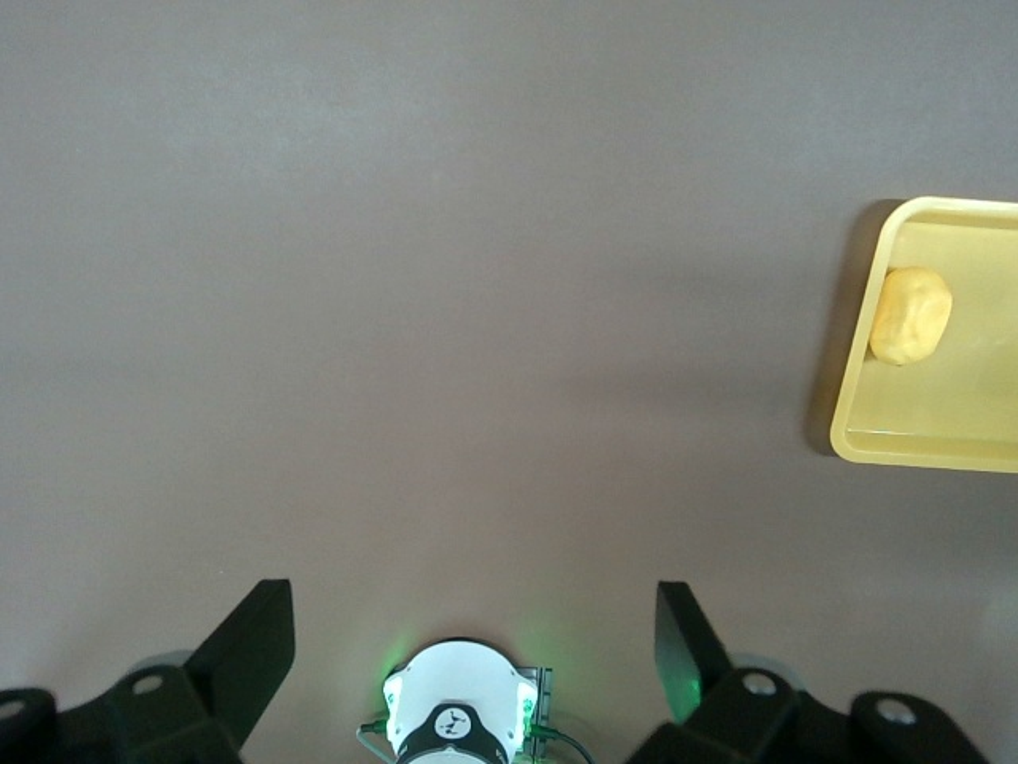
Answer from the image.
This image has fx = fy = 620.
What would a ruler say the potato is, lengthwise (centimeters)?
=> About 9.0 centimeters.
